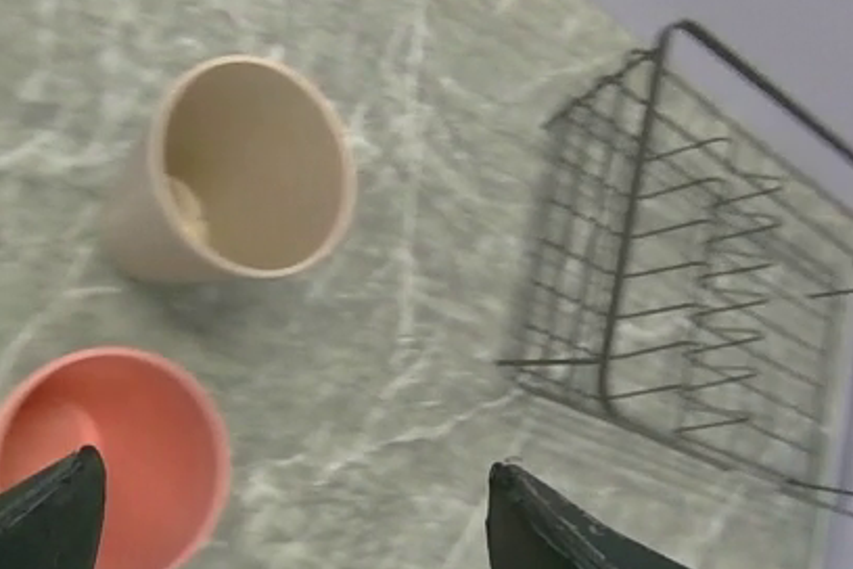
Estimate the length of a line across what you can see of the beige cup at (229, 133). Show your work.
True size ≈ 8.6 cm
Edges: (229, 55), (229, 279)
Size in the image = 279 − 55 = 224 px
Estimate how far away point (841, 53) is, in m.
0.60
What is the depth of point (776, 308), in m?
0.73
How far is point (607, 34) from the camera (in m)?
0.62
